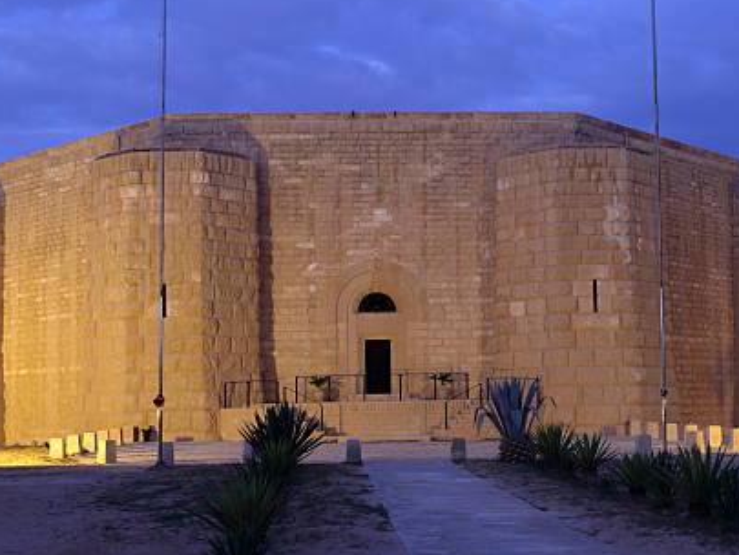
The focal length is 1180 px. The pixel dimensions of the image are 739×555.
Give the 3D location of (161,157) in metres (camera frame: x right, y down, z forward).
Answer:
(-5.34, -3.07, 30.22)

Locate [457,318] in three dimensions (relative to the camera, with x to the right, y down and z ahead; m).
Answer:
(2.57, 1.20, 34.59)

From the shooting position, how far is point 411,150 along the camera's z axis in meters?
35.0

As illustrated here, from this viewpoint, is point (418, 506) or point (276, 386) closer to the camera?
point (418, 506)

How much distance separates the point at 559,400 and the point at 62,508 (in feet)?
61.2

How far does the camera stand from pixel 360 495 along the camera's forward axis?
1626 centimetres

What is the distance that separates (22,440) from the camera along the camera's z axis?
37.8m

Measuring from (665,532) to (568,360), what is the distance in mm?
19383

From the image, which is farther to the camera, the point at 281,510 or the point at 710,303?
the point at 710,303

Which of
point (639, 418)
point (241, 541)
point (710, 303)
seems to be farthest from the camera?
point (710, 303)

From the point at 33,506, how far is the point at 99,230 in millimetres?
18489

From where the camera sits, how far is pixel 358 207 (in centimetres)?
3484

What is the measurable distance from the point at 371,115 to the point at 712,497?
23.2m

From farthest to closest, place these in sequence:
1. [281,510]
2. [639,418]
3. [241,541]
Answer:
[639,418] → [281,510] → [241,541]

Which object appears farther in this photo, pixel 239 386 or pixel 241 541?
pixel 239 386

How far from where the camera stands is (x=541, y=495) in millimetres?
16353

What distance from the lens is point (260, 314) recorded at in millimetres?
34357

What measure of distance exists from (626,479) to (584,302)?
16152 mm

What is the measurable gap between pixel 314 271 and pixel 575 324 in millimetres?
7843

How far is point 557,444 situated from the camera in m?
19.8

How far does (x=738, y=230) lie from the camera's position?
1539 inches

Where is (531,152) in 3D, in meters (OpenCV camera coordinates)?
(4.58, -3.53, 33.22)

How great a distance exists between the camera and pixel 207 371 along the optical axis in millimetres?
32335
